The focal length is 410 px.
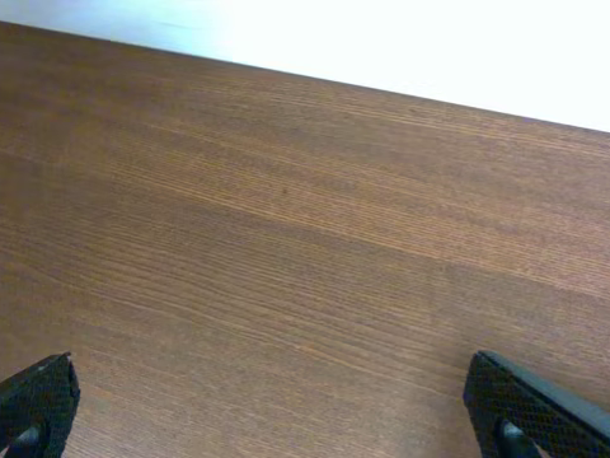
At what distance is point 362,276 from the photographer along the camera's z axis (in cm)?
35.4

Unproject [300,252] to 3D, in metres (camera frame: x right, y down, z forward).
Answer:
(-0.005, 0.020, 0.361)

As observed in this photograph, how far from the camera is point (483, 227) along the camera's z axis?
0.364m

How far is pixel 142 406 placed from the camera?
32.6cm

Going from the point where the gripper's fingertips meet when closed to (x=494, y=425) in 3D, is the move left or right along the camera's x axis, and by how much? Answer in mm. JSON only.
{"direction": "right", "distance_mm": 47}

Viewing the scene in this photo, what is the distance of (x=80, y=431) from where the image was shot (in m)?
0.321

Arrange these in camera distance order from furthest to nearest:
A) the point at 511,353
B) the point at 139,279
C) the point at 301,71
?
the point at 301,71
the point at 139,279
the point at 511,353

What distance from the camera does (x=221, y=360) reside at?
336mm

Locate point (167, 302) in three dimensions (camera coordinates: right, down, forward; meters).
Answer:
(-0.120, 0.064, 0.351)

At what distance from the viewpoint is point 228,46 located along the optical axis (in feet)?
1.319

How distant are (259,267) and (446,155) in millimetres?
197

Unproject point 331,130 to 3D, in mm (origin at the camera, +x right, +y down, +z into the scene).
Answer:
(24, -93, 395)

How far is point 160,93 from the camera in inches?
16.20

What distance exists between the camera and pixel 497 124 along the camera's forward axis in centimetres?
39.3

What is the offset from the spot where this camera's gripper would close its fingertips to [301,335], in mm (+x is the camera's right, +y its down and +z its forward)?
(5, 53, 246)

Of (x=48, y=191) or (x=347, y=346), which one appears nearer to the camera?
(x=347, y=346)

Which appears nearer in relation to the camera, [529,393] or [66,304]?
[529,393]

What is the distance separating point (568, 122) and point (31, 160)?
0.515m

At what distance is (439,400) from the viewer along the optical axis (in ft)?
1.065

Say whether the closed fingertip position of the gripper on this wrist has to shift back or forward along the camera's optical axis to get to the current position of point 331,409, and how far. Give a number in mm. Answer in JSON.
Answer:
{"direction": "forward", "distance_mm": 229}

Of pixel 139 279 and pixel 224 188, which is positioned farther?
pixel 224 188

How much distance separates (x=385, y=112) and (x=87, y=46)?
328 mm

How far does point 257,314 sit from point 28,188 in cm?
26.0

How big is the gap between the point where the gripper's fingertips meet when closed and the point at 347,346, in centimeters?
25.4

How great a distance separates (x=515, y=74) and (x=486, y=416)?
339 millimetres

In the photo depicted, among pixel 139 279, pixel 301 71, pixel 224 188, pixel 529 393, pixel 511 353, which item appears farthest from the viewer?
pixel 301 71

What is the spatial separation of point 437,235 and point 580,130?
0.549 feet
